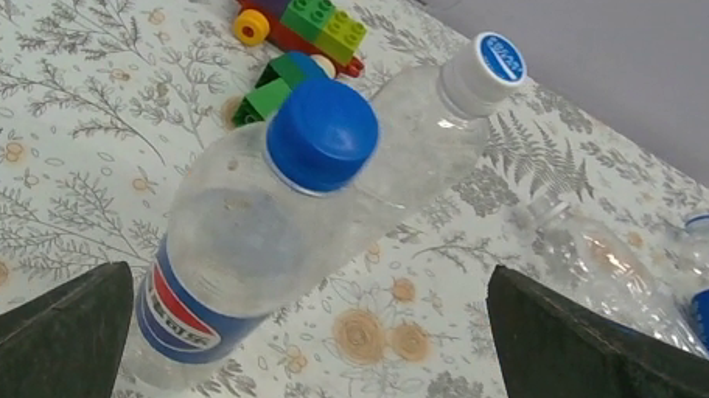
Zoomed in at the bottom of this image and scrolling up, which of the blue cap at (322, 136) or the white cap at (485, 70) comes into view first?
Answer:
the blue cap
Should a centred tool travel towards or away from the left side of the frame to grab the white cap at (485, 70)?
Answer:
away from
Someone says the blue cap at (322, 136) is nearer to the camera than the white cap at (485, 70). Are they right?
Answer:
yes
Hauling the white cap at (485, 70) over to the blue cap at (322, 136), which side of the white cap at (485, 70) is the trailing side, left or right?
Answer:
right
